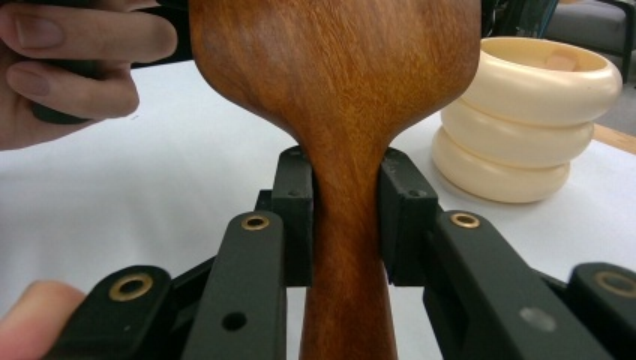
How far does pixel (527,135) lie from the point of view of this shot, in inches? Roughly 8.2in from the viewpoint.
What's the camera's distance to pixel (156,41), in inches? About 5.2in from the camera.
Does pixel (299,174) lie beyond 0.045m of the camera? Yep
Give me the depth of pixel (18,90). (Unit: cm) Looks like 12.0cm.
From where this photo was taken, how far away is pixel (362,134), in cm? It's roughly 9.4cm from the lens.
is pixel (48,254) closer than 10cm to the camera Nope
